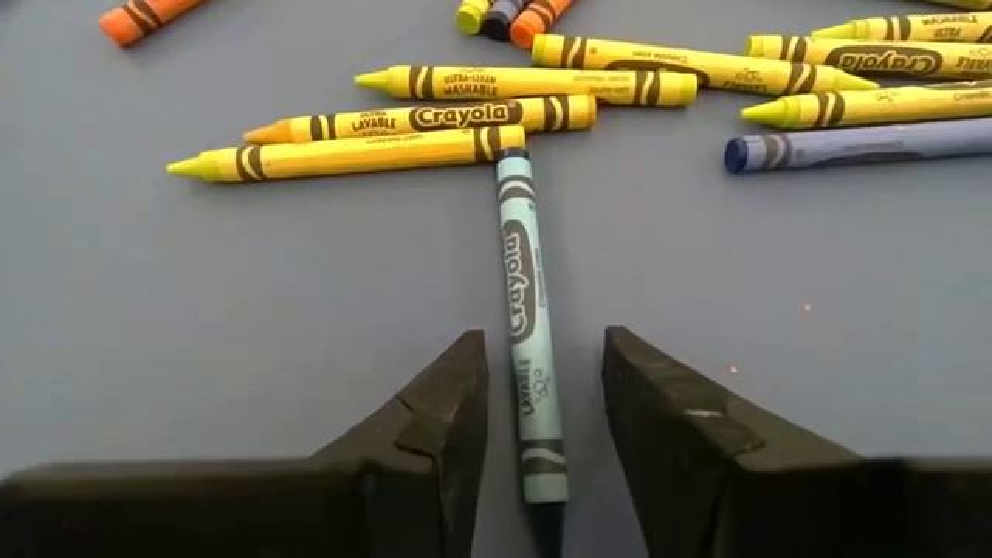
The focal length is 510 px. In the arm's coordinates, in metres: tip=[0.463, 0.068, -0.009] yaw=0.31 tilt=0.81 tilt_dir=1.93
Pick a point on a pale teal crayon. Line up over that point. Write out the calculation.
Pale teal crayon: pixel (524, 335)
Where the gripper would land: (541, 361)
Error right in the image ≈ -0.004 m
Error up in the image ≈ 0.004 m
Image right, in the arm's axes = (cos(yaw), sin(yaw)) = (cos(0.31), sin(0.31)) = (0.952, 0.305)
Image up, in the arm's axes = (-sin(yaw), cos(yaw)) = (-0.305, 0.952)
Move = error right · image right + error up · image up = -0.004 · (0.952, 0.305) + 0.004 · (-0.305, 0.952) = (-0.005, 0.003) m
Target = tip + move = (0.463, 0.068) + (-0.005, 0.003) = (0.458, 0.071) m
Length of the move = √((-0.005)² + 0.003²) = 0.006 m
Already lined up (within 0.02 m)? 0.006 < 0.02, so yes
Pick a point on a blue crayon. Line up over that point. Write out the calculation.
Blue crayon: pixel (861, 148)
Where the gripper would land: (541, 361)
Error right in the image ≈ 0.079 m
Error up in the image ≈ 0.050 m
Image right, in the arm's axes = (cos(yaw), sin(yaw)) = (cos(0.31), sin(0.31)) = (0.952, 0.305)
Image up, in the arm's axes = (-sin(yaw), cos(yaw)) = (-0.305, 0.952)
Move = error right · image right + error up · image up = 0.079 · (0.952, 0.305) + 0.050 · (-0.305, 0.952) = (0.060, 0.072) m
Target = tip + move = (0.463, 0.068) + (0.060, 0.072) = (0.523, 0.140) m
Length of the move = √(0.060² + 0.072²) = 0.094 m
Already lined up (within 0.02 m)? 0.094 ≥ 0.02, so no
